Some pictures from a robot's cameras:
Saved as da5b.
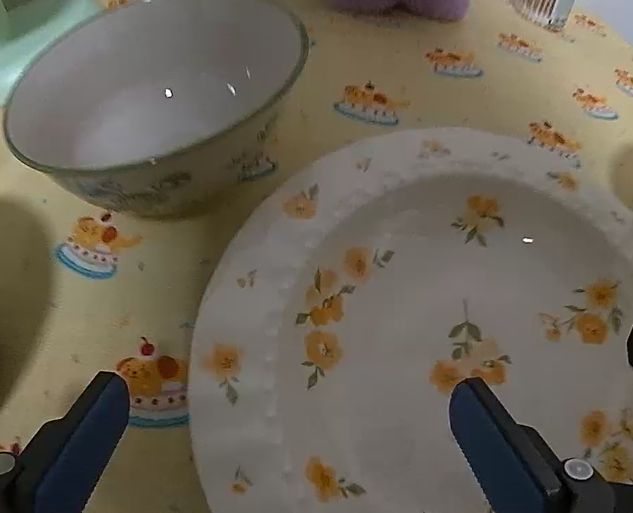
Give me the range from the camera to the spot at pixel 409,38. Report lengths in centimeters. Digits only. 27.2
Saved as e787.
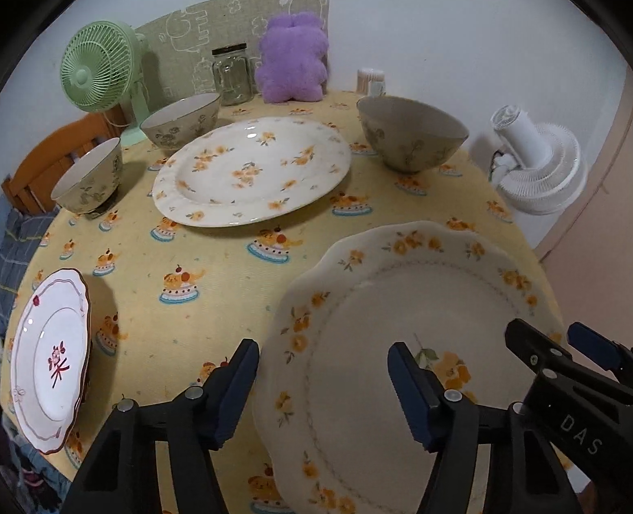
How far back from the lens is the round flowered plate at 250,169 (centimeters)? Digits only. 26.3
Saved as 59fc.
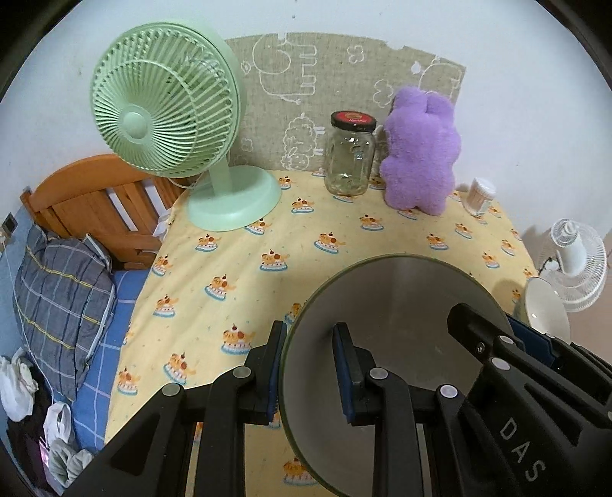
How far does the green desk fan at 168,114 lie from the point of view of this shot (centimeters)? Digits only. 15.7
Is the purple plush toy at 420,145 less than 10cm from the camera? No
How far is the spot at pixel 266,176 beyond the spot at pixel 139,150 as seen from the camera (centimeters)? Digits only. 21.2
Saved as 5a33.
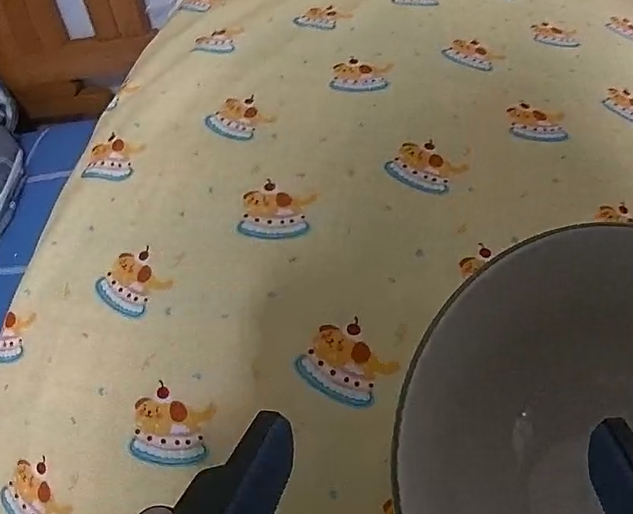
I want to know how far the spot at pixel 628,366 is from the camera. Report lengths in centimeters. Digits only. 12.1
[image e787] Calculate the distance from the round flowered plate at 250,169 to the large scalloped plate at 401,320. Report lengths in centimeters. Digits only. 22.1
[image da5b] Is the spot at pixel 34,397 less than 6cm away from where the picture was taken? No
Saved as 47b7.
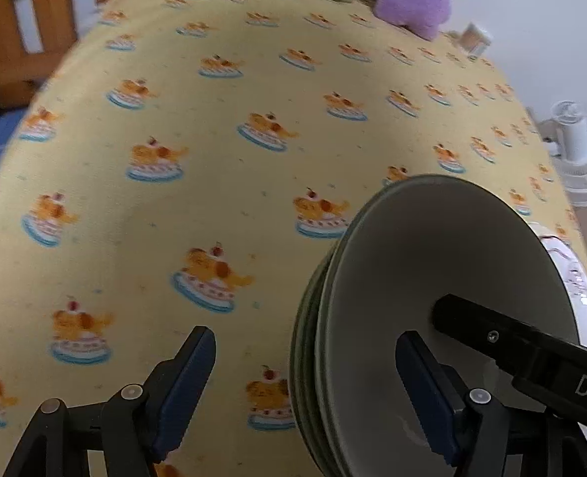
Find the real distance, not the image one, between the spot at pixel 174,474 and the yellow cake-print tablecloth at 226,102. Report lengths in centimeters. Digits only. 25.0
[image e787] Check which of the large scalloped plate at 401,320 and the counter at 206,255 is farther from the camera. counter
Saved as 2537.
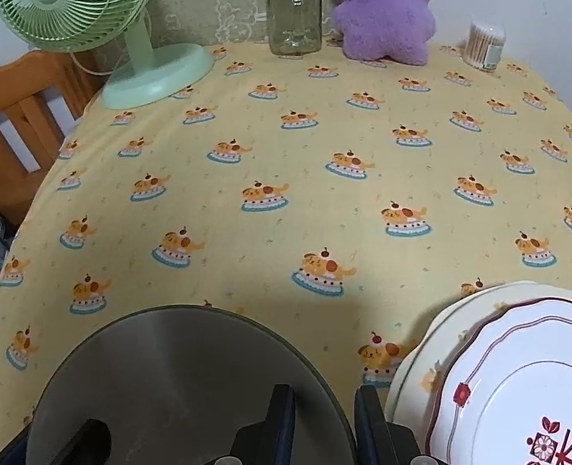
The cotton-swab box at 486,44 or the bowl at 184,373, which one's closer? bowl
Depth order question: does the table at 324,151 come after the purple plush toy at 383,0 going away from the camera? No
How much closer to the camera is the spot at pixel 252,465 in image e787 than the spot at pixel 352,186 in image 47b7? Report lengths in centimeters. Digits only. 11.5
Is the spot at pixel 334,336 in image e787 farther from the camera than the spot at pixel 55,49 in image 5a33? No
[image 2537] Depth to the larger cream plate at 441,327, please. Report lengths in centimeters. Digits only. 17.5
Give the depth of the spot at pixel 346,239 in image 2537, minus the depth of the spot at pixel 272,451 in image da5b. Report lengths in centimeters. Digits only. 15.7
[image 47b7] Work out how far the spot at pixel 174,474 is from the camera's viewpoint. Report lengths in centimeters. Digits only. 11.3
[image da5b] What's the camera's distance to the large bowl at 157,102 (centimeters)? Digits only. 18.7
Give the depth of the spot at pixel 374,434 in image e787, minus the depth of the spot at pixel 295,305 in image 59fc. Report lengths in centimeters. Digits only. -17.1
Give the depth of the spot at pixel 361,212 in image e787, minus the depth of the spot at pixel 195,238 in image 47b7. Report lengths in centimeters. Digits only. 5.3
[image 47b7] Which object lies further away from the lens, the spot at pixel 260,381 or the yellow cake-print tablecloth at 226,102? yellow cake-print tablecloth at 226,102
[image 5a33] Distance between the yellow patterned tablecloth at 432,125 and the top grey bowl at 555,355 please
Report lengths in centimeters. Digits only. 19.0
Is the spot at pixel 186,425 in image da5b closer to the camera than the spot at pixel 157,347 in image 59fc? Yes
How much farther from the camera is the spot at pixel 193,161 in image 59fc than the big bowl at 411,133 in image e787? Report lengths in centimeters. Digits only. 3.3
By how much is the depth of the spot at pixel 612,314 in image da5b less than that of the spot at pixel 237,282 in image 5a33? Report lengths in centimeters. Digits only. 8.7
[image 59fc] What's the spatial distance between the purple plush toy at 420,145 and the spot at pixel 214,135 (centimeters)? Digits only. 29.4
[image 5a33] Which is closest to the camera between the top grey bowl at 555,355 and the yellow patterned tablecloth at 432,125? top grey bowl
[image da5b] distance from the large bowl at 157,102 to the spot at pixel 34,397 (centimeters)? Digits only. 14.7
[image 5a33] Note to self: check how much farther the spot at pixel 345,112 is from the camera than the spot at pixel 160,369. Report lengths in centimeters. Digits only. 7.5
